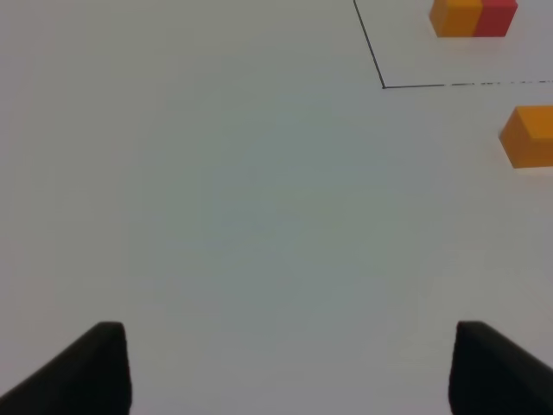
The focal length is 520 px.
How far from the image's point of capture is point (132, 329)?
0.357 meters

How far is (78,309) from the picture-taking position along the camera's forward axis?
1.202 ft

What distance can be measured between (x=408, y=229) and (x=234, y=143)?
16.8 centimetres

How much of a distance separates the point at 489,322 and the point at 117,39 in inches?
17.56

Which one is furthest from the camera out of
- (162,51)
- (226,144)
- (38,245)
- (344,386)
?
(162,51)

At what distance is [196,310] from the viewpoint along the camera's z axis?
367mm

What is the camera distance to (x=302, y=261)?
394 mm

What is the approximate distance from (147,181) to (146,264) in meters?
0.082

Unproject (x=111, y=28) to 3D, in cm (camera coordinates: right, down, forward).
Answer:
(-17.6, -18.9, 56.7)

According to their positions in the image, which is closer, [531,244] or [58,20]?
[531,244]

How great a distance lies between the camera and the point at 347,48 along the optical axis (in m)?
0.554

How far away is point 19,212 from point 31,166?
48mm

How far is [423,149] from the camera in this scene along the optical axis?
0.468 metres

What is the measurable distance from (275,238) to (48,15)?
38.0 cm

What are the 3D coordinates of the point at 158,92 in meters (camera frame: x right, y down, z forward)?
(-0.112, -0.108, 0.507)

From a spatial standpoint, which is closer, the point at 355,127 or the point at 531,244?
the point at 531,244

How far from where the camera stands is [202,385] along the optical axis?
1.102 ft

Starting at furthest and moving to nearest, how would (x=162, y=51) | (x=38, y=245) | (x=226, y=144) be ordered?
(x=162, y=51)
(x=226, y=144)
(x=38, y=245)

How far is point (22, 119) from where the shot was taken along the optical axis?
1.577 feet

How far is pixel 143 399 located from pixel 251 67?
0.336 m

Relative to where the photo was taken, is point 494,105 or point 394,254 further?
point 494,105

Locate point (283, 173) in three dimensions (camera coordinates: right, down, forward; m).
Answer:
(0.007, -0.027, 0.448)

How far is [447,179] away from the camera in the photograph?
0.447 metres
